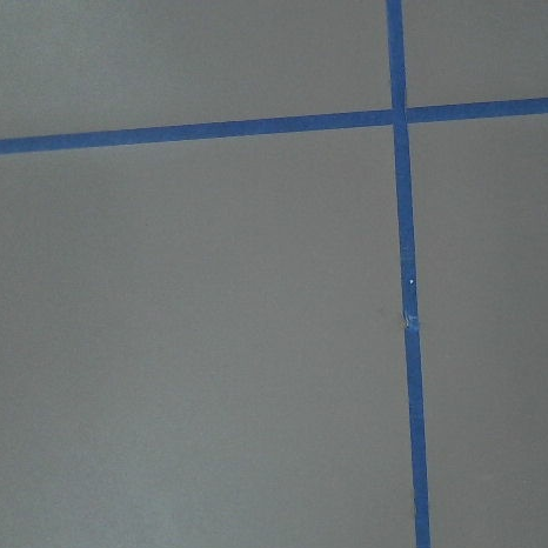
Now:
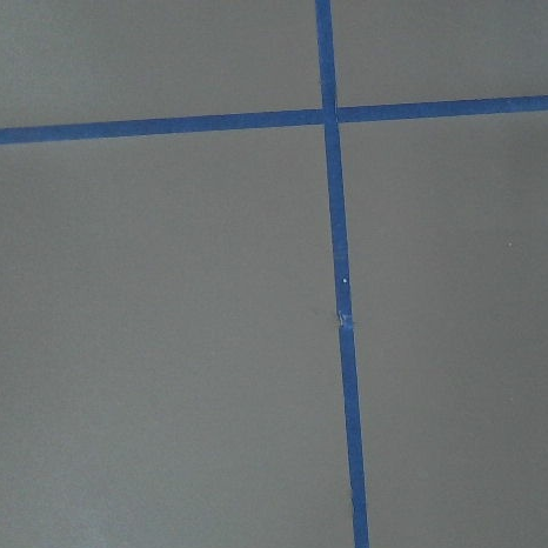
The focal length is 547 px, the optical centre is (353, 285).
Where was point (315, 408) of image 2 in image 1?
[380, 408]
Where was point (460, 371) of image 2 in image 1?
[525, 374]
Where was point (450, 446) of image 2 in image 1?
[514, 449]
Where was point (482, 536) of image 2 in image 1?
[544, 541]
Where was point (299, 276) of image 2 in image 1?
[367, 277]
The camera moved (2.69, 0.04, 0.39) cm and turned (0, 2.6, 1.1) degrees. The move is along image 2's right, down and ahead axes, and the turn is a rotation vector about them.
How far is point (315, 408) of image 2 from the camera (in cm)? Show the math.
Match in image 1: (380, 408)
Lens distortion: small
Corrected for the turn = (380, 408) rotated by (0, -2.6, -1.1) degrees = (358, 408)
Shift in x = 358 - 315 = 43 px
Pixels from centre = 358 - 353 = 5 px
Depth = (focal length * move right - pixels from centre * move ahead) / shift = (547 * 2.69 - 5 * 0.39) / 43 = (1471.43 - 1.95) / 43 = 1469.48 / 43 = 34.2 cm
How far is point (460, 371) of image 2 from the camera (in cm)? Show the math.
Match in image 1: (525, 374)
Lens distortion: small
Corrected for the turn = (525, 374) rotated by (0, -2.6, -1.1) degrees = (500, 370)
Shift in x = 500 - 460 = 40 px
Pixels from centre = 500 - 353 = 147 px
Depth = (focal length * move right - pixels from centre * move ahead) / shift = (547 * 2.69 - 147 * 0.39) / 40 = (1471.43 - 57.33) / 40 = 1414.1 / 40 = 35.4 cm
